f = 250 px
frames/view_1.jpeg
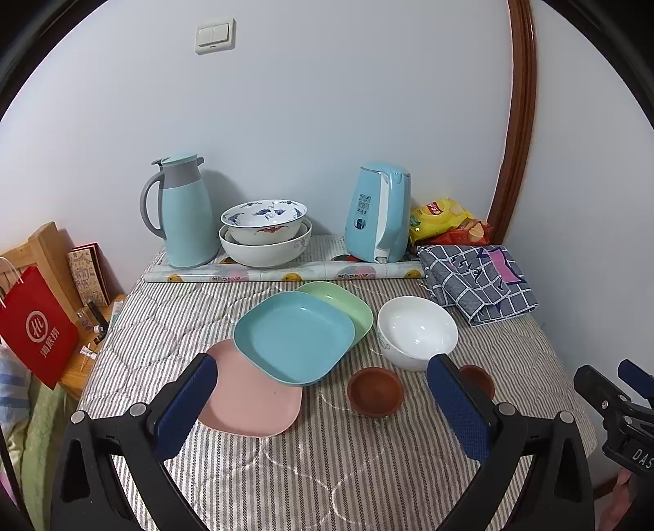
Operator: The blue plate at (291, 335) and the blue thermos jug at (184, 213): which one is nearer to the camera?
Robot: blue plate
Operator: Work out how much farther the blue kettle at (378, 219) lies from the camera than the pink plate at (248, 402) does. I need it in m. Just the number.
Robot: 0.191
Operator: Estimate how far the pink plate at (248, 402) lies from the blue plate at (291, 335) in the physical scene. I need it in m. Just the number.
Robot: 0.110
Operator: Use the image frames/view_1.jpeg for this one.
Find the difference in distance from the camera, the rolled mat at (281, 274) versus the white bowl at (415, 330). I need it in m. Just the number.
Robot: 0.097
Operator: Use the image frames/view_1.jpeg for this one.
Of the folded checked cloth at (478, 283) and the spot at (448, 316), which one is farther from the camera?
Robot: folded checked cloth at (478, 283)
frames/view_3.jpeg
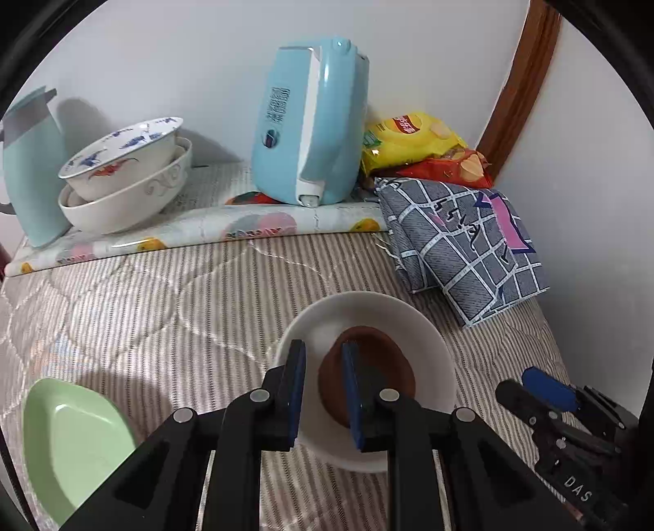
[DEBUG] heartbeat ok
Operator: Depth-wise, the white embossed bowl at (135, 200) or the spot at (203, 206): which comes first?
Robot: white embossed bowl at (135, 200)
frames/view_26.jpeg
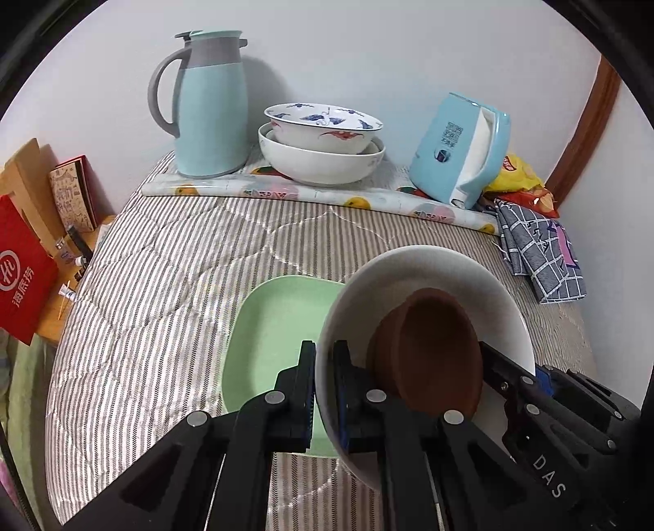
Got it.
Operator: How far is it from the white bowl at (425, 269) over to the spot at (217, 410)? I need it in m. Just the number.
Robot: 0.190
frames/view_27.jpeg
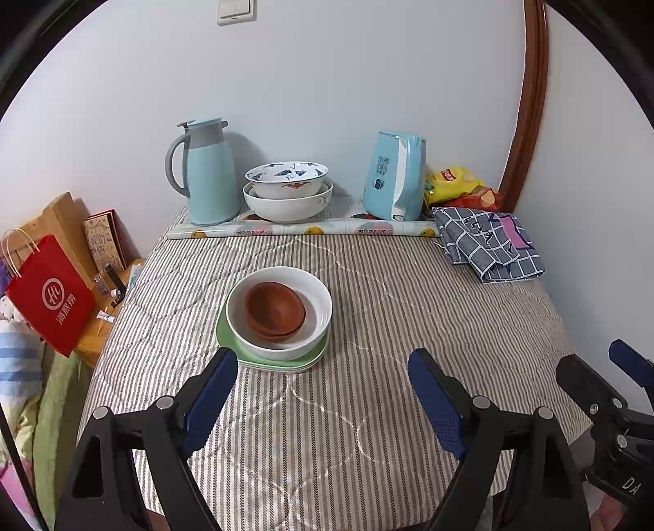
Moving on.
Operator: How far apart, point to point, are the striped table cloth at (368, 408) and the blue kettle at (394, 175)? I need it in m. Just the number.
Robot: 0.438
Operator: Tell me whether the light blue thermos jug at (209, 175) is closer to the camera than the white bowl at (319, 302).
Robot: No
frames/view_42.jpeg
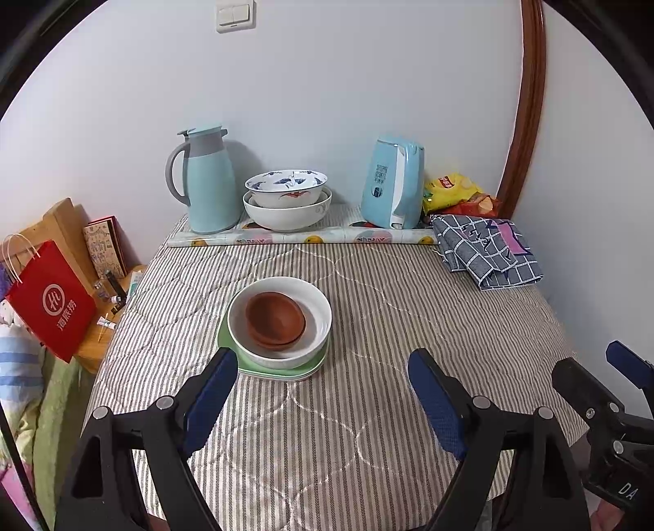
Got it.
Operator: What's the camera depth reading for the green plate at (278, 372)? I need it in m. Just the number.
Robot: 0.270
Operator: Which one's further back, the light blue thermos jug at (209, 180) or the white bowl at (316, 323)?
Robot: light blue thermos jug
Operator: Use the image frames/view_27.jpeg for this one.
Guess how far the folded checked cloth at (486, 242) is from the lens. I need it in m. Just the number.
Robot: 0.465
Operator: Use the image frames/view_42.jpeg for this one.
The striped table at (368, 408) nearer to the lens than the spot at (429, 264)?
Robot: Yes
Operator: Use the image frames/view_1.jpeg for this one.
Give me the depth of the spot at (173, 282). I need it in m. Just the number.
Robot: 0.460
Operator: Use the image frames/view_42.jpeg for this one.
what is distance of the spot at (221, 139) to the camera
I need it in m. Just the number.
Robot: 0.447
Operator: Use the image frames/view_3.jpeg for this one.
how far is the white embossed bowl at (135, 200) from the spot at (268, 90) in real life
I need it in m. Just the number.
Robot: 0.190
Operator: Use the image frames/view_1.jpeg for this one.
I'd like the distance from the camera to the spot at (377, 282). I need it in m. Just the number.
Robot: 0.502
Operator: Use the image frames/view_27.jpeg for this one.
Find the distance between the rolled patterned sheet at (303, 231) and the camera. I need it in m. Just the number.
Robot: 0.496
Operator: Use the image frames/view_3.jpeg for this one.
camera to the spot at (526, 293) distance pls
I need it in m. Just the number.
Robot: 0.282
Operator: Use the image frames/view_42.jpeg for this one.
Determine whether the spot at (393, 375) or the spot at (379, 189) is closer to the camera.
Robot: spot at (393, 375)
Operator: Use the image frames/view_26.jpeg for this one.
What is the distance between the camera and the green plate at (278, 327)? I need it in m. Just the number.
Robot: 0.214
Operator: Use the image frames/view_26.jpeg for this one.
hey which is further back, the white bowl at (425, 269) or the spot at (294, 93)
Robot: spot at (294, 93)
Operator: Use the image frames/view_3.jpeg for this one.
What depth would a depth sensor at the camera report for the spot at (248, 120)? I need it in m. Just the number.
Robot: 0.321
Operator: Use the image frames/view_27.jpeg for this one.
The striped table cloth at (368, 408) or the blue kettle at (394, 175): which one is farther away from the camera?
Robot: blue kettle
